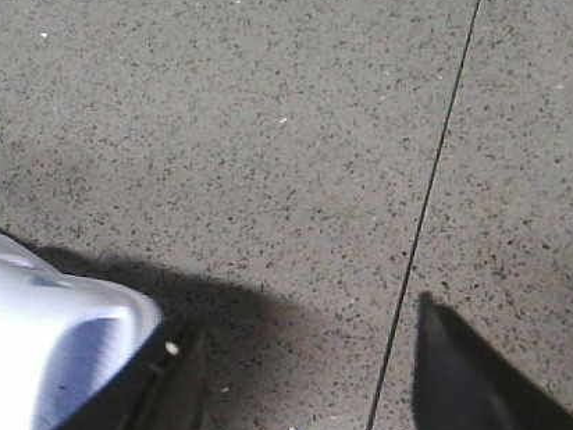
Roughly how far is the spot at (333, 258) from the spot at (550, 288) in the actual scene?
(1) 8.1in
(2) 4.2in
2
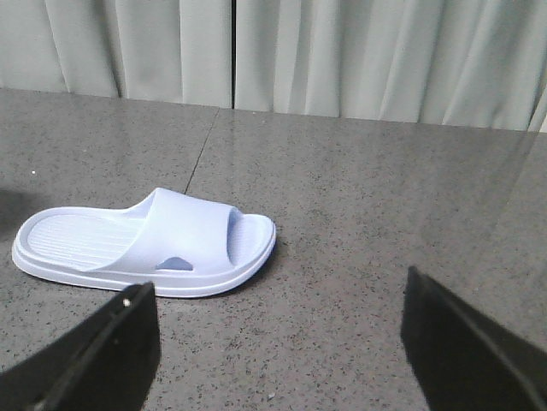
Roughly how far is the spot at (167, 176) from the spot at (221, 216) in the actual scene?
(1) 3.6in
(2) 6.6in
2
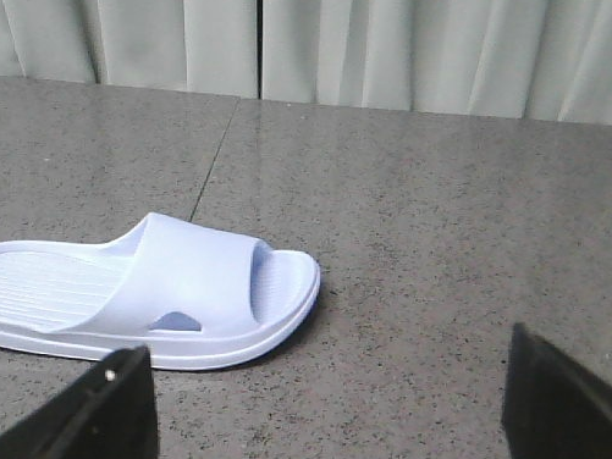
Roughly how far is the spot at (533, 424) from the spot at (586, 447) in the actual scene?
0.7in
